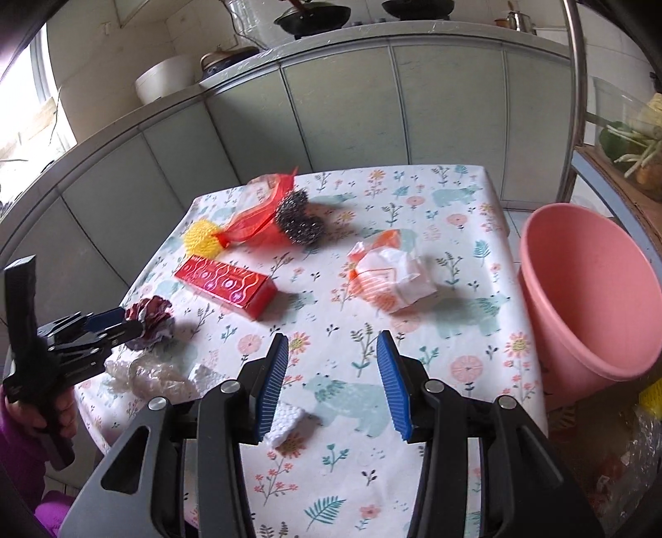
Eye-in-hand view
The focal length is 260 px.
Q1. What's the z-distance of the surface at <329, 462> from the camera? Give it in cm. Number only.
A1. 12.9

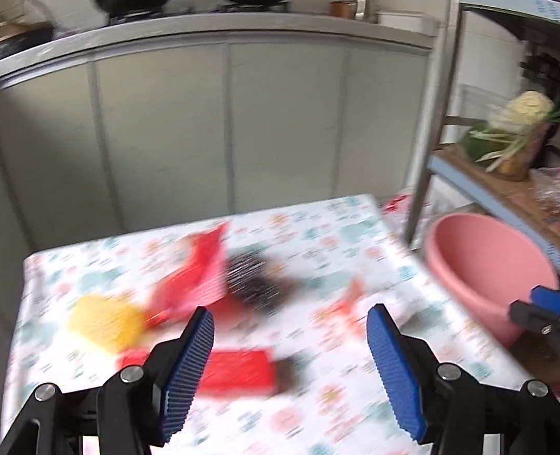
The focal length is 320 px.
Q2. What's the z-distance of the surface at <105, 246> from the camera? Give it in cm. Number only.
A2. 37.8

